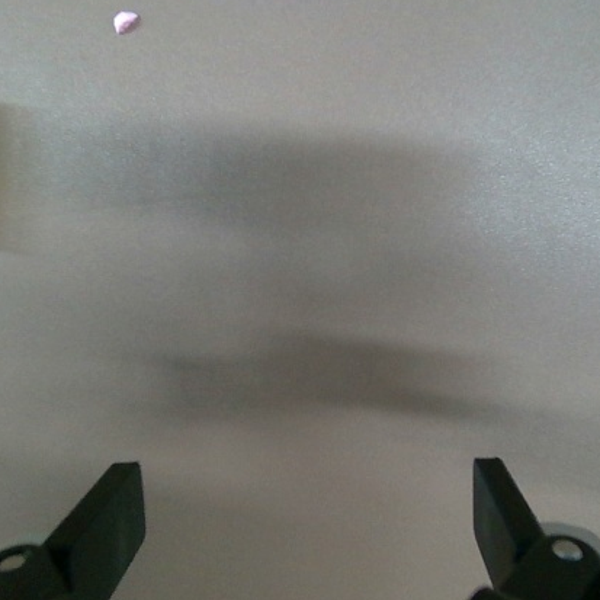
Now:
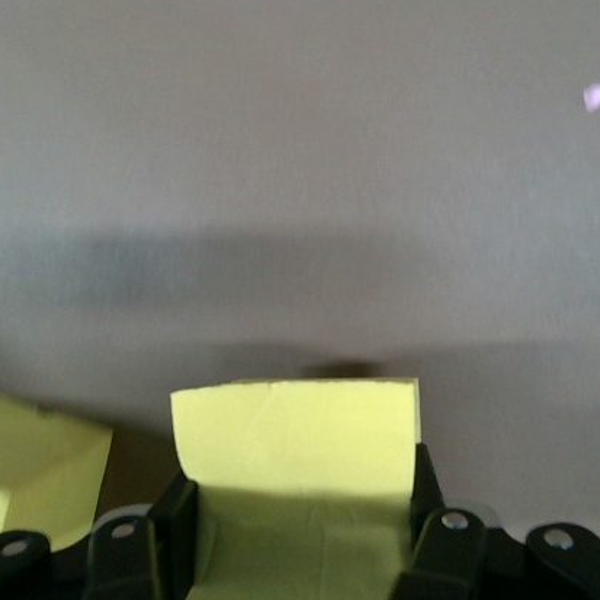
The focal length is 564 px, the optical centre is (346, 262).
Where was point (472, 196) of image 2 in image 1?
[24, 103]
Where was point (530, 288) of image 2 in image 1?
[65, 188]
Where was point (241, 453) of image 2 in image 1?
out of view
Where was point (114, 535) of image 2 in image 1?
on the gripper
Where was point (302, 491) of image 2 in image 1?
out of view
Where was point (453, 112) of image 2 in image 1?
[11, 25]
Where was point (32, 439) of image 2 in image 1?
out of view
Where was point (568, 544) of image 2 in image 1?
on the gripper
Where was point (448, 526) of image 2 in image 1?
on the gripper
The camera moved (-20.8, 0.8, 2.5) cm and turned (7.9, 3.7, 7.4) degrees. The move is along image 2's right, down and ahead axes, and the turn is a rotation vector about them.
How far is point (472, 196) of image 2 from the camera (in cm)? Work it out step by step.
Match in image 1: (24, 103)
Lens distortion: small
Corrected for the turn = (24, 103) rotated by (-7.9, -3.7, -7.4) degrees = (-31, 225)
Shift in x = -31 − 472 = -503 px
Pixels from centre = -31 − 346 = -377 px
Depth = (focal length × move right − pixels from centre × move ahead) ÷ shift = (564 × (-20.8) − (-377) × 2.5) ÷ (-503) = (-11731.2 − (-942.5)) ÷ (-503) = -10788.7 ÷ (-503) = 21.4 cm
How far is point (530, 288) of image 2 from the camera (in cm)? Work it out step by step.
Match in image 1: (65, 188)
Lens distortion: small
Corrected for the turn = (65, 188) rotated by (-7.9, -3.7, -7.4) degrees = (17, 305)
Shift in x = 17 − 530 = -513 px
Pixels from centre = 17 − 346 = -329 px
Depth = (focal length × move right − pixels from centre × move ahead) ÷ shift = (564 × (-20.8) − (-329) × 2.5) ÷ (-513) = (-11731.2 − (-822.5)) ÷ (-513) = -10908.7 ÷ (-513) = 21.3 cm
